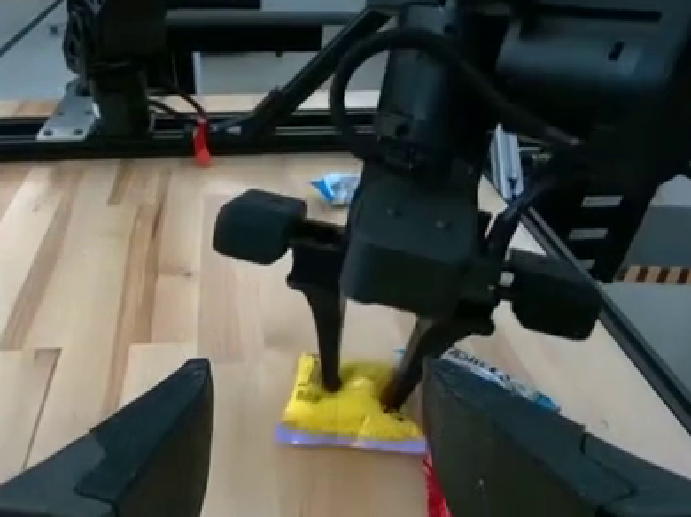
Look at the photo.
The Euclidean distance from the gripper fingertips to the yellow pack seen at column 351, row 409 is 0.207 m.
